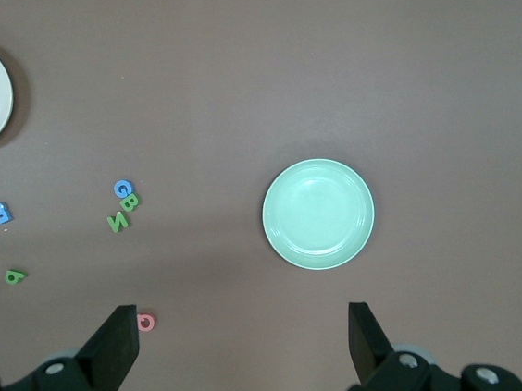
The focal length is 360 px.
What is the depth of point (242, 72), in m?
0.64
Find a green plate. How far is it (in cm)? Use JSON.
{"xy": [318, 213], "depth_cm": 65.3}
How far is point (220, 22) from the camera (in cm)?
63.7
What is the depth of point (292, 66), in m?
0.64
